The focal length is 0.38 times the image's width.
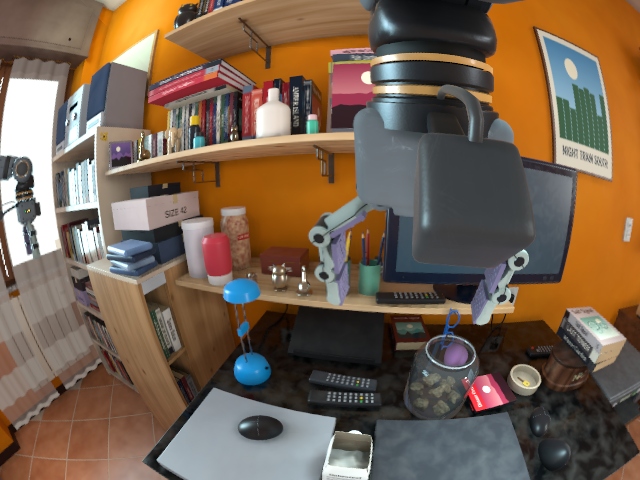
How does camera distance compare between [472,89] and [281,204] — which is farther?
[281,204]

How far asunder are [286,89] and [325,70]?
24.1cm

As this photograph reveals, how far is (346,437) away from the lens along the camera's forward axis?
0.33 meters

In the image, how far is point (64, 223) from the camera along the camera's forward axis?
0.96 m

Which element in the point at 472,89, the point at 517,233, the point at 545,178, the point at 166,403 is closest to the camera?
the point at 517,233

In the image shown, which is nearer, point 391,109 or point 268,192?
point 391,109

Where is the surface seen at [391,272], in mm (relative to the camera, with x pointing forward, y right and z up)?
(557, 167, -76)

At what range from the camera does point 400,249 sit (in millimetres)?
538

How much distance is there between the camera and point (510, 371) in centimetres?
50.9

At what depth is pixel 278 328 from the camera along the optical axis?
887 mm

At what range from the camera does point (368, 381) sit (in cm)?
59.5

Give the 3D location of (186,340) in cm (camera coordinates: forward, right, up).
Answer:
(78.2, -50.4, -37.9)

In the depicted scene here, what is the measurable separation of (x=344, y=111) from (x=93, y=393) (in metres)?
2.25

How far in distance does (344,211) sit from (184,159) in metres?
0.74

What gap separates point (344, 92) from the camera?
52.9cm

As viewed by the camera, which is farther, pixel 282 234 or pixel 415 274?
pixel 282 234

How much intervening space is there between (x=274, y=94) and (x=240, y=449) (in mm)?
832

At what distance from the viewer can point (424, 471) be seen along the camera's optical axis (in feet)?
0.99

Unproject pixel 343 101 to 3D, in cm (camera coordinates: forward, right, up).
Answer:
(52.7, 5.7, 33.3)

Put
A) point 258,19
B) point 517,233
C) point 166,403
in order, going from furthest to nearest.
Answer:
point 166,403 → point 258,19 → point 517,233

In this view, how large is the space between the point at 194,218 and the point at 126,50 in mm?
1319

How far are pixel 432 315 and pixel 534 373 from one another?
1.547ft

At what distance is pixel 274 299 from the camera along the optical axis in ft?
2.15
